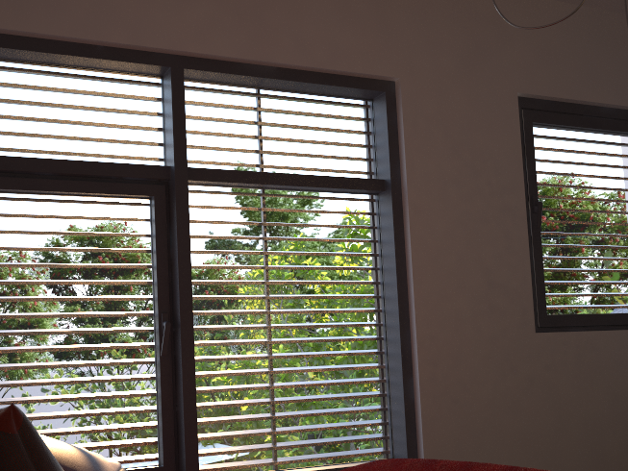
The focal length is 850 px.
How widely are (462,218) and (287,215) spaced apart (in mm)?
909

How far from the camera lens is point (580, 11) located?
4.92 metres

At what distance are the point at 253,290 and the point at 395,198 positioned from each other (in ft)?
2.83

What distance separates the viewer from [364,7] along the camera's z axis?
428cm

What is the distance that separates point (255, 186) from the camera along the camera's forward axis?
4043 mm

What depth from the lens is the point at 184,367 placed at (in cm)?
362

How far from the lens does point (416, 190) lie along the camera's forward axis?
424 centimetres

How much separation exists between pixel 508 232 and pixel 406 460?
2.18 m

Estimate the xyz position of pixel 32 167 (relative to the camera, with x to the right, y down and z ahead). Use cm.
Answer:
(-116, -28, 355)

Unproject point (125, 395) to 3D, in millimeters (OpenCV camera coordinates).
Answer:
(-809, 687, 3618)

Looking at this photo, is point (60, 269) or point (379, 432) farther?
point (379, 432)

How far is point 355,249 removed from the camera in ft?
13.9

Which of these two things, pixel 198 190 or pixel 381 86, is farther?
pixel 381 86

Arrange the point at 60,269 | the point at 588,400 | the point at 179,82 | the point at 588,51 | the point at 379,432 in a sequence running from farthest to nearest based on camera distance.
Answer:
1. the point at 588,51
2. the point at 588,400
3. the point at 379,432
4. the point at 179,82
5. the point at 60,269

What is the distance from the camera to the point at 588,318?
4655 millimetres

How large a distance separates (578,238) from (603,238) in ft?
0.61

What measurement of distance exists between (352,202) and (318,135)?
14.6 inches

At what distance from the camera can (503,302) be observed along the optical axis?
4.36 metres

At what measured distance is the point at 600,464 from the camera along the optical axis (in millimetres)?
4461

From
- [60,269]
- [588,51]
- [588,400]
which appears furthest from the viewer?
[588,51]

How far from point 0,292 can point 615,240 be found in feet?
10.9

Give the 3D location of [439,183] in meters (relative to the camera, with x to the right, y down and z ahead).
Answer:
(0.63, -0.26, 4.30)
